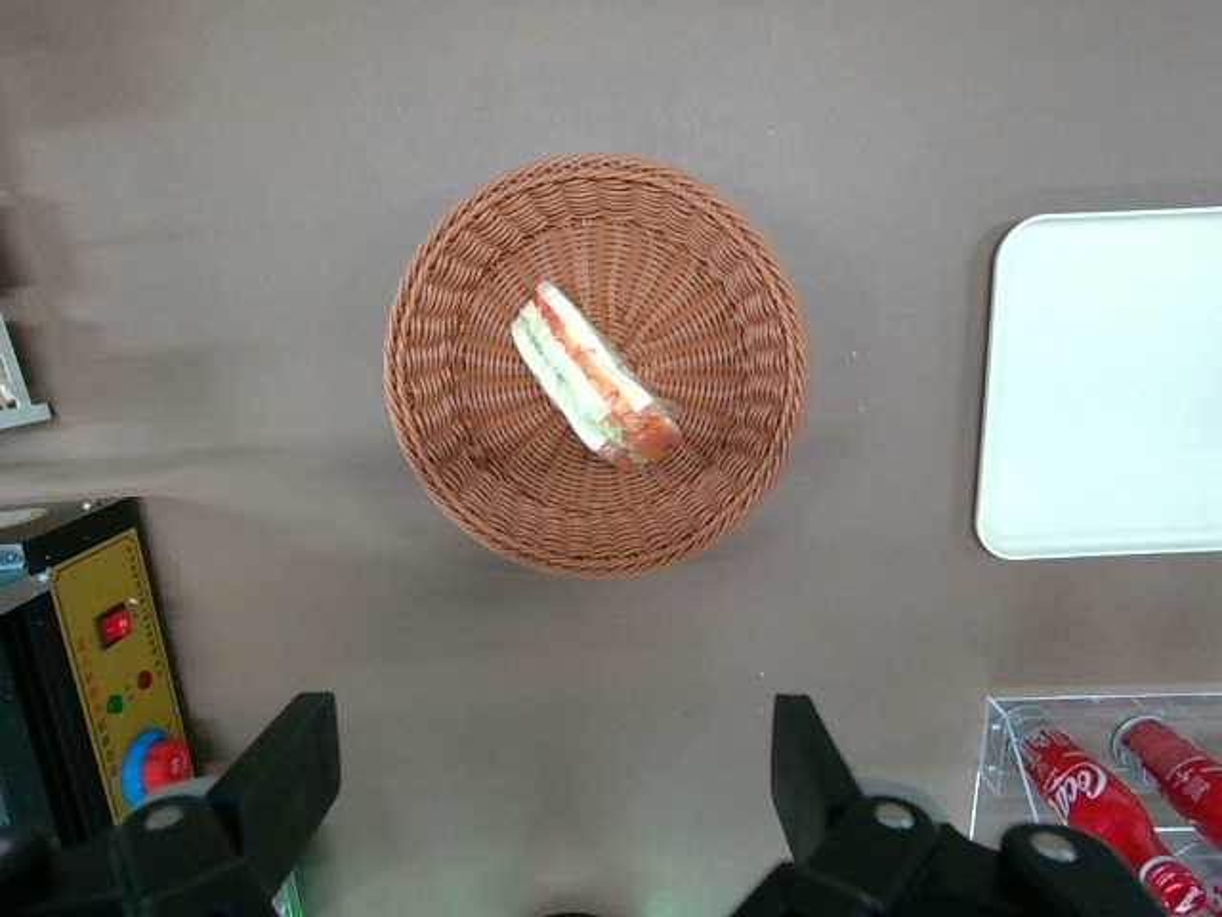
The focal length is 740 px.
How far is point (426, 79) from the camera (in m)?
0.521
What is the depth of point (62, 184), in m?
0.537
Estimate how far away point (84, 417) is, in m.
0.576
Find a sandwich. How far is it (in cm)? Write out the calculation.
Position in the image: (594, 379)
Edges: (560, 410), (617, 356)
Size in pixels = √((617 − 560)² + (410 − 356)²) = 79 px
Actual size ≈ 5.0 cm
Depth = focal length × actual size ÷ size in pixels = 740 × 5.0 ÷ 79 = 46.8 cm
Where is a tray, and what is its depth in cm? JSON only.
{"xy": [1117, 383], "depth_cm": 57.0}
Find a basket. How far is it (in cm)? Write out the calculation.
Position in the image: (459, 480)
Edges: (384, 365), (806, 365)
Size in pixels = 806 − 384 = 422 px
Actual size ≈ 29.2 cm
Depth = focal length × actual size ÷ size in pixels = 740 × 29.2 ÷ 422 = 51.2 cm
